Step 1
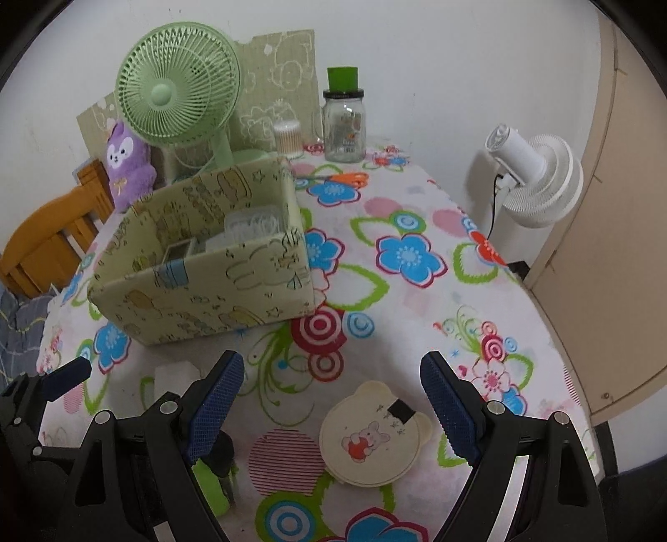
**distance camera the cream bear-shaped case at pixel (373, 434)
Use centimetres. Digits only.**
16.0

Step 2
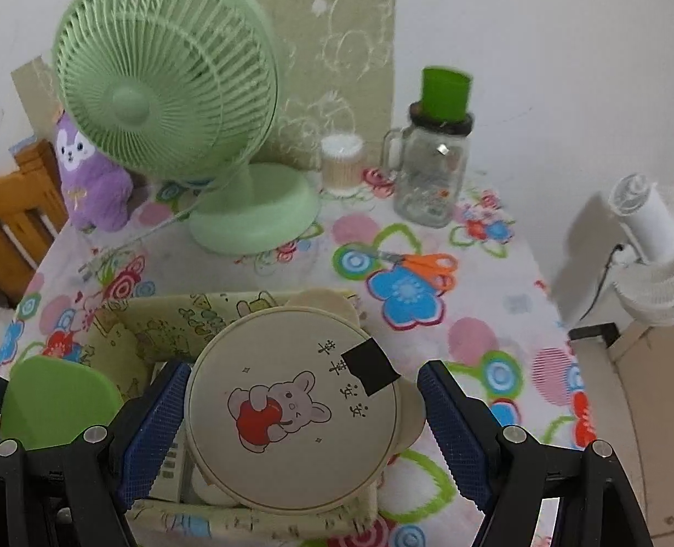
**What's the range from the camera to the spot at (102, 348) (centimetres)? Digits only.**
20.5

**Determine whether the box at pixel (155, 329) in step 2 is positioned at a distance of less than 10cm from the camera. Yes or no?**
no

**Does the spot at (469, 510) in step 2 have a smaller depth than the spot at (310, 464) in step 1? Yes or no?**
no

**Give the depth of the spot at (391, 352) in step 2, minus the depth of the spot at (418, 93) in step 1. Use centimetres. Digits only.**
-16.1

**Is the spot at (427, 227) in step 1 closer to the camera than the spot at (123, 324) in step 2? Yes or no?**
no

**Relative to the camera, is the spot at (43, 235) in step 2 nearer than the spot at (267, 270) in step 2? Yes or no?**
no

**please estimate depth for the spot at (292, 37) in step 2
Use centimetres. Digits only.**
34.9

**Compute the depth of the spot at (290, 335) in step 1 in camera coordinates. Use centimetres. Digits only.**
22.6

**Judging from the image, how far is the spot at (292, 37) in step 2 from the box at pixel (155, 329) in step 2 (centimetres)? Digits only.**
37.3

